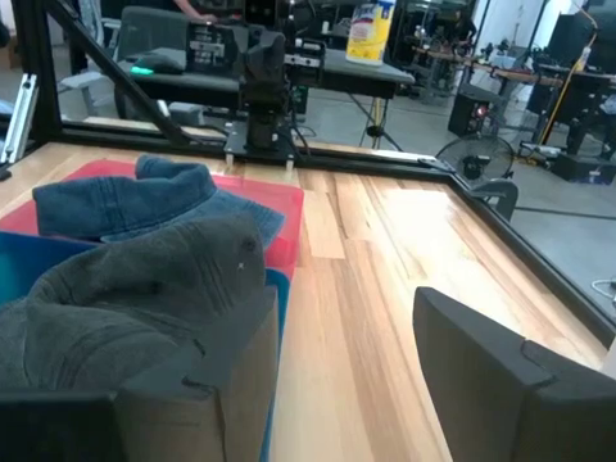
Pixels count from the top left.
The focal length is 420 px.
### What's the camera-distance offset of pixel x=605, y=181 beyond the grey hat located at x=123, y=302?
Around 3.810 m.

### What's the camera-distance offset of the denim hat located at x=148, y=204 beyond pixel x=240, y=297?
Around 0.068 m.

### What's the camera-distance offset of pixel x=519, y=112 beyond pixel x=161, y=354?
Around 4.446 m.

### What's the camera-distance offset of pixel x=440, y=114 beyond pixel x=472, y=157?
Around 2.383 m.

